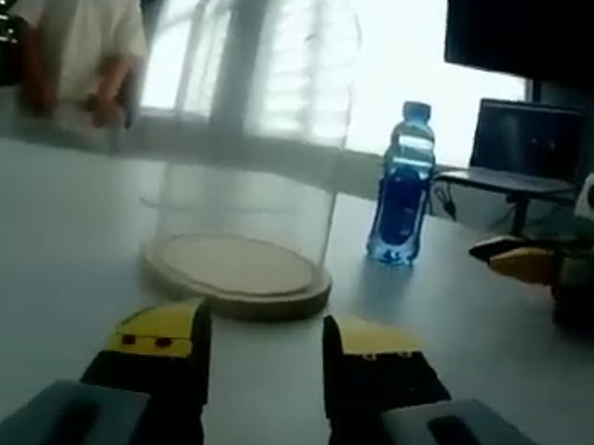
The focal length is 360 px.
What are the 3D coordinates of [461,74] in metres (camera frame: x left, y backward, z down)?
(-0.703, -1.308, -0.591)

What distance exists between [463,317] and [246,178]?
246 mm

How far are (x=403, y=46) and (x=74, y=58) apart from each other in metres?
1.42

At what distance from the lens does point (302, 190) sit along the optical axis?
29.4 centimetres

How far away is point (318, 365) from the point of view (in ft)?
0.73

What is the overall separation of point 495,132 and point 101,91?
131.9 cm

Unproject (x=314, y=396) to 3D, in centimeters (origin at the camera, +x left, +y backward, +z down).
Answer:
(-1.1, -18.9, 10.0)

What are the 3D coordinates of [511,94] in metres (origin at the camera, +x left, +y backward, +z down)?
(-0.838, -1.154, -0.452)

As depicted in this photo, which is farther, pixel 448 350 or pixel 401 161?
pixel 401 161

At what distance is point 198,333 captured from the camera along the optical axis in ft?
0.35

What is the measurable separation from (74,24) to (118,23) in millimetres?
183

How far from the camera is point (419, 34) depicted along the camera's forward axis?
142.8 centimetres

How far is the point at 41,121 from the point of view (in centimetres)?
93.5

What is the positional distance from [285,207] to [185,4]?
3715mm

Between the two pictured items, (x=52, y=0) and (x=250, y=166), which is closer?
(x=250, y=166)

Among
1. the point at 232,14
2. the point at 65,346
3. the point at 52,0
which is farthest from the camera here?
the point at 52,0

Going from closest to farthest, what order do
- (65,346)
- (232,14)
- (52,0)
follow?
(65,346)
(232,14)
(52,0)

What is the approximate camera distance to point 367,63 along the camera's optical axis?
1651 millimetres

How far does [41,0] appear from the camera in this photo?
864 millimetres

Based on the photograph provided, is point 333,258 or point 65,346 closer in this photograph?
point 65,346

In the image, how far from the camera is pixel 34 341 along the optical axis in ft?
0.52

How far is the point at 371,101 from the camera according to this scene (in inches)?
64.96

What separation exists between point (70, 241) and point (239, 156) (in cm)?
21.0
